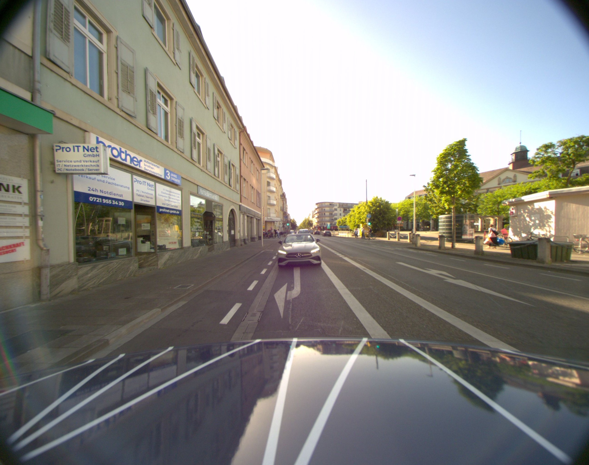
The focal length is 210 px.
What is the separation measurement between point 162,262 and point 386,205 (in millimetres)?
34598

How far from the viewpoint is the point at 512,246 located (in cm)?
975

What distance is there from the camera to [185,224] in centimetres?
971

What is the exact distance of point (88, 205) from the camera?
5.20 m

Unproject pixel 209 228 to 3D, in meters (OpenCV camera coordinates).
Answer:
(-6.45, -0.43, 15.54)

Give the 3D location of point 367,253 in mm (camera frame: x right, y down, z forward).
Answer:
(4239, 1094, 12155)

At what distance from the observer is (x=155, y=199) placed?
25.3ft

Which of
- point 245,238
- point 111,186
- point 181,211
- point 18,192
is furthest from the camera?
point 245,238

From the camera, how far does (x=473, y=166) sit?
13433 millimetres

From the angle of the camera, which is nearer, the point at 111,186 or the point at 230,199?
the point at 111,186

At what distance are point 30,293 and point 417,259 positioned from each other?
496 inches

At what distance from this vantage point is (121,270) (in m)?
6.06

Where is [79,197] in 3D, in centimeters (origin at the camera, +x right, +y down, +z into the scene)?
(-521, -89, 498)

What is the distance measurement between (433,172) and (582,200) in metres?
10.1

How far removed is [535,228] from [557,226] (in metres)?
1.96

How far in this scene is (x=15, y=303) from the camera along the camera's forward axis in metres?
3.79

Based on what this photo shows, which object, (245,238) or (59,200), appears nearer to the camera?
(59,200)

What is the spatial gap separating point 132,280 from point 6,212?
10.7 feet

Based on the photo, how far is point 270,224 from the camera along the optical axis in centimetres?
5027

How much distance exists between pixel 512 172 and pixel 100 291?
117m

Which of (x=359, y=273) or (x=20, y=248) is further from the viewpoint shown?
(x=359, y=273)

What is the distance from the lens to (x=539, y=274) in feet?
22.8

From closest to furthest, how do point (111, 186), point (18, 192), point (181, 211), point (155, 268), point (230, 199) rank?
1. point (18, 192)
2. point (111, 186)
3. point (155, 268)
4. point (181, 211)
5. point (230, 199)
